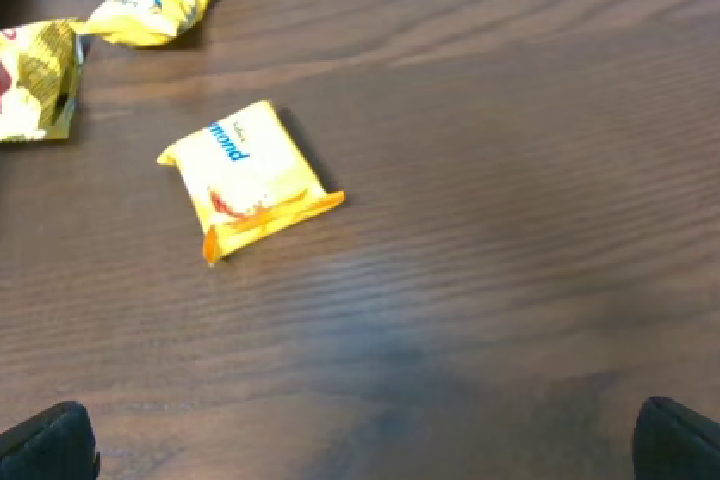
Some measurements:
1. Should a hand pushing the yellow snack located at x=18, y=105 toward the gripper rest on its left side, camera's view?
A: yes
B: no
A: yes
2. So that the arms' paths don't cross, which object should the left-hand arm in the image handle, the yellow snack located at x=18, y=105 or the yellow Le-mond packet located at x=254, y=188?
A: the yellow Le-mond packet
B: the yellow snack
B: the yellow snack
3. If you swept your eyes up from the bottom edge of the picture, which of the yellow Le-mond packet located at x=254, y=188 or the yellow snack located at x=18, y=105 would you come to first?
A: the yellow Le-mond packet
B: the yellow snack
A: the yellow Le-mond packet
